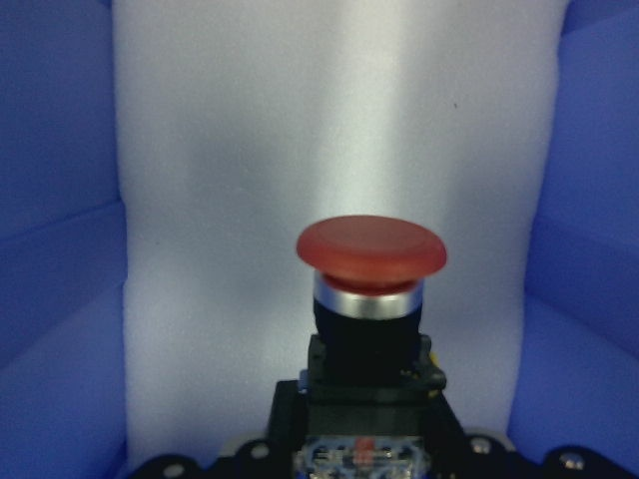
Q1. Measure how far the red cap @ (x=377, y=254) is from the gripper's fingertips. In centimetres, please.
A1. 6.7 cm away.

